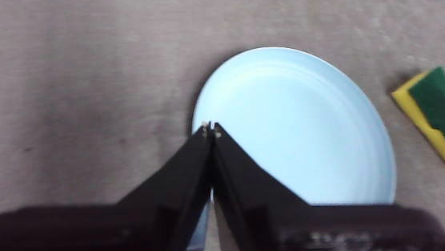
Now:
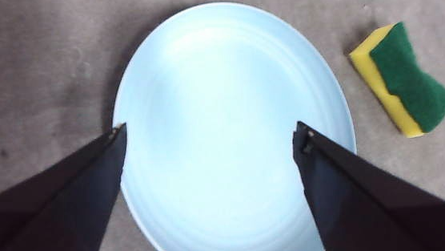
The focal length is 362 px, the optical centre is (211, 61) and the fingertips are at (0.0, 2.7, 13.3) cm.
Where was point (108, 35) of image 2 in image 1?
[191, 70]
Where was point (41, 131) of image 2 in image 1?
[146, 130]
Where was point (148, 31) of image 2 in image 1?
[217, 66]
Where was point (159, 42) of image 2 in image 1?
[226, 74]
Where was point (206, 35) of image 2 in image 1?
[262, 71]
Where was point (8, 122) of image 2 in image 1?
[126, 122]
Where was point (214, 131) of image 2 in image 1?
[269, 144]
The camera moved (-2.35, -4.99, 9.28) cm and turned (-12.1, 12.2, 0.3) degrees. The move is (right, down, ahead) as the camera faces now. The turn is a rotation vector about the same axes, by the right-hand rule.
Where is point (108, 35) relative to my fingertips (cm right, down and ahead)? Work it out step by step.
Match in image 1: (191, 70)
Lens distortion: small
Corrected for the turn = (191, 70) rotated by (12.1, -12.2, -0.3) degrees = (110, -8)
Shift in y = -8 - 35 = -43 px
Pixels from centre = -8 - 61 = -69 px
Depth = (focal length · move down - pixels from centre · move ahead) / shift = (362 · (-4.99) - (-69) · 9.28) / (-43) = (-1806.38 - (-640.32)) / (-43) = -1166.06 / (-43) = 27.1 cm
Right of the camera = (x - centre x) · depth / focal length = (108 - 211) · 27.1 / 362 = -7.7 cm
Down from the camera = (y - centre y) · depth / focal length = (35 - 61) · 27.1 / 362 = -1.9 cm
Offset = (right, down, depth) - fingertips = (-7.7, -1.9, 27.1) - (0.0, 2.7, 13.3) = (-7.7, -4.6, 13.8) cm
If I closed now, would that point be between the fingertips? no
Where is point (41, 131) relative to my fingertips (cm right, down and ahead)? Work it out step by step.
Match in image 1: (146, 130)
Lens distortion: small
Corrected for the turn = (146, 130) rotated by (12.1, -12.2, -0.3) degrees = (64, 55)
Shift in y = 55 - 131 = -76 px
Pixels from centre = 55 - 61 = -6 px
Depth = (focal length · move down - pixels from centre · move ahead) / shift = (362 · (-4.99) - (-6) · 9.28) / (-76) = (-1806.38 - (-55.68)) / (-76) = -1750.7 / (-76) = 23.0 cm
Right of the camera = (x - centre x) · depth / focal length = (41 - 211) · 23.0 / 362 = -10.8 cm
Down from the camera = (y - centre y) · depth / focal length = (131 - 61) · 23.0 / 362 = 4.4 cm
Offset = (right, down, depth) - fingertips = (-10.8, 4.4, 23.0) - (0.0, 2.7, 13.3) = (-10.8, 1.7, 9.7) cm
If I closed now, would that point be between the fingertips? no
